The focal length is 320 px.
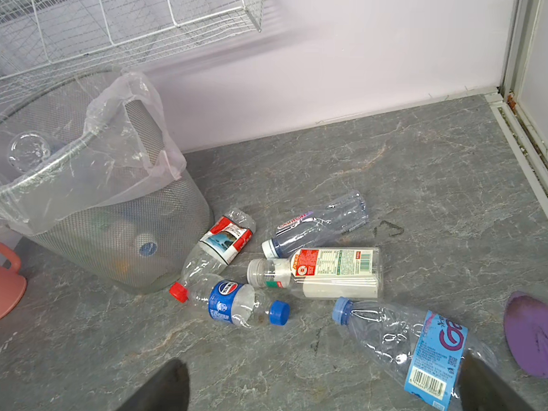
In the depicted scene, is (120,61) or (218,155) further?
(218,155)

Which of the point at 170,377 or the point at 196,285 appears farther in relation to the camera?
the point at 196,285

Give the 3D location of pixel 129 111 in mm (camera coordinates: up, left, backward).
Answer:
(112, 177, -433)

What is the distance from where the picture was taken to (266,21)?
614mm

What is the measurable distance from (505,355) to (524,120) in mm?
467

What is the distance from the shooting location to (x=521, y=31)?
0.52 metres

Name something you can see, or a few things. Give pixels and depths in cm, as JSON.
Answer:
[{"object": "purple trowel", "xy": [544, 344], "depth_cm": 31.6}, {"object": "red label", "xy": [321, 268], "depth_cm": 44.3}]

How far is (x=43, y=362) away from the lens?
0.62 meters

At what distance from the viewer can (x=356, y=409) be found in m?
0.38

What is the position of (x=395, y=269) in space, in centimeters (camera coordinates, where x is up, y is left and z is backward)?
(-9.1, -18.7, -46.2)

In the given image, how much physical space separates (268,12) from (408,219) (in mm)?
442

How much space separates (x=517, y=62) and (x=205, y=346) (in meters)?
0.75

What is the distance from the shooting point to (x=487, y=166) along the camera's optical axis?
1.643 ft

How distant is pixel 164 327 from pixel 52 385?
0.625 feet

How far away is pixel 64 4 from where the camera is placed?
64.9 centimetres

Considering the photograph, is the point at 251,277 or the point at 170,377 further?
the point at 251,277

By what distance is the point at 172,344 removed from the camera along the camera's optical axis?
1.771ft

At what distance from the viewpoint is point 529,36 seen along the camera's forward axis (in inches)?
20.45
